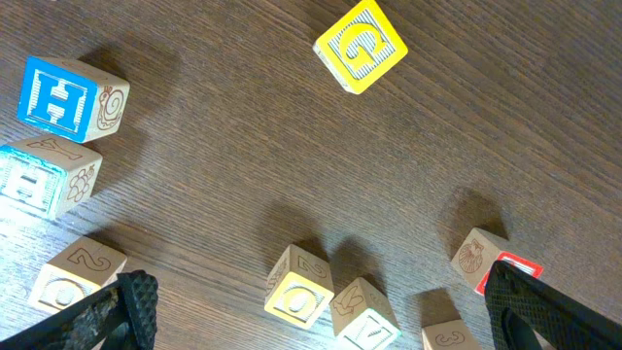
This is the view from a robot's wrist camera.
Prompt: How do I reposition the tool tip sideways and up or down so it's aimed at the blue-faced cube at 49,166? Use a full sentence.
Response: Lining the jaws up with the blue-faced cube at 49,166 requires a translation of 4.9 inches left and 0.4 inches up.

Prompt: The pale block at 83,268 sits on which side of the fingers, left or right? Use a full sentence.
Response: From the hand's current position, the pale block at 83,268 is to the left.

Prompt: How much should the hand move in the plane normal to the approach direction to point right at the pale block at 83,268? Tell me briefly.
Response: It's 4.9 inches left and 2.0 inches down.

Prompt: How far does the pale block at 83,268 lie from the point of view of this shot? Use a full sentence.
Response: From the lens, the pale block at 83,268 is about 6.8 inches away.

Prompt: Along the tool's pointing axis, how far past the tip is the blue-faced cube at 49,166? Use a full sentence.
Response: Measured along the approach axis, the fingertips are short of the blue-faced cube at 49,166 by 2.5 inches.

